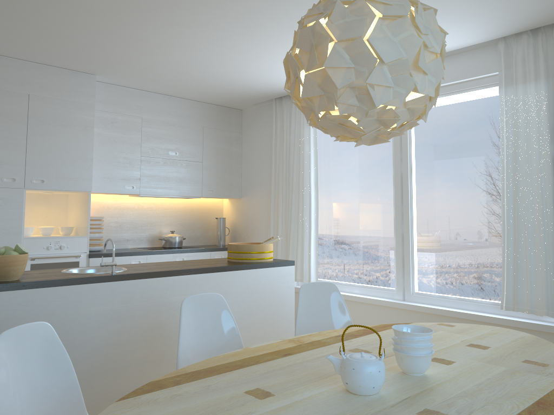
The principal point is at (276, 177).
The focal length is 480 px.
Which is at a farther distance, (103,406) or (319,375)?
(103,406)

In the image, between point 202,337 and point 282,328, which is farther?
point 282,328

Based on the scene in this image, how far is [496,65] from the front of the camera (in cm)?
383

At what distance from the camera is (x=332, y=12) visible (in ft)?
5.55

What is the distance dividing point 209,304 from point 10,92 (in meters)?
2.96

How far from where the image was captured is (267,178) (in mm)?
5784

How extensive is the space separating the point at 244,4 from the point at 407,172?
221 centimetres

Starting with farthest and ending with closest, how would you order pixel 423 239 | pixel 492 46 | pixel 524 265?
pixel 423 239
pixel 492 46
pixel 524 265

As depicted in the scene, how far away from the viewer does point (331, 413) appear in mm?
1394

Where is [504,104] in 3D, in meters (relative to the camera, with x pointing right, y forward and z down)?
(1.76, 3.70, -0.56)

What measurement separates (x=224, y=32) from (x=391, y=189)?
215 cm

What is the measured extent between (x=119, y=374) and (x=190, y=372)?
1352 mm

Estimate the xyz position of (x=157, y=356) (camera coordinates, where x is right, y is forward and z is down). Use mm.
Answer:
(-761, 3041, 1142)

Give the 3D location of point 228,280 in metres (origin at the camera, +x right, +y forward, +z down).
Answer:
(-0.35, 3.45, 0.75)

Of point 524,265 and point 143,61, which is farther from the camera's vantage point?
point 143,61

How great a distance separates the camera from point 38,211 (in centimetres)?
483

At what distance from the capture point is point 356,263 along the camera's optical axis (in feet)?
15.9

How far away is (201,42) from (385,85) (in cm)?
252

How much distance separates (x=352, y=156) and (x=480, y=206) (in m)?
1.43

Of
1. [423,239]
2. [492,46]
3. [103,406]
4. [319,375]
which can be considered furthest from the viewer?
[423,239]

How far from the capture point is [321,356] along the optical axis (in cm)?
197

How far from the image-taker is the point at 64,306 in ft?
8.79

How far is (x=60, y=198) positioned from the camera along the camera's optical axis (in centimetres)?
499
